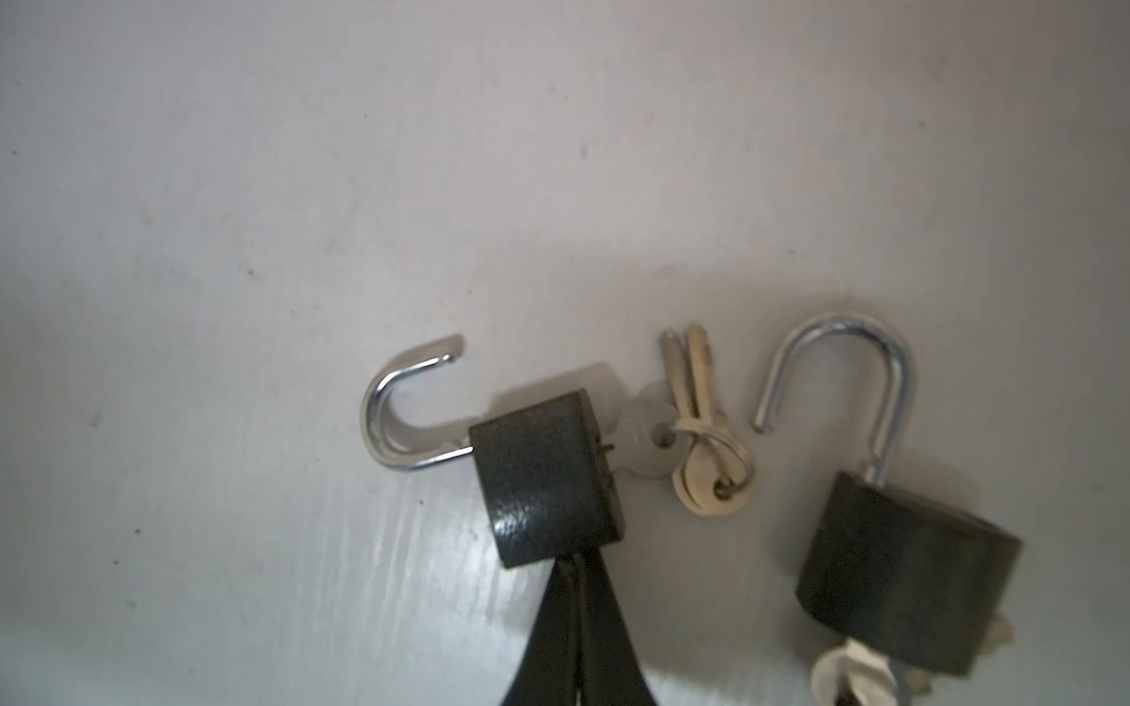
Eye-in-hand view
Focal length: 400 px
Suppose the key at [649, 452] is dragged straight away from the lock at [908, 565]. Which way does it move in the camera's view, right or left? left
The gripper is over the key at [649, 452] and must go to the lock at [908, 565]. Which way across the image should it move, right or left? right
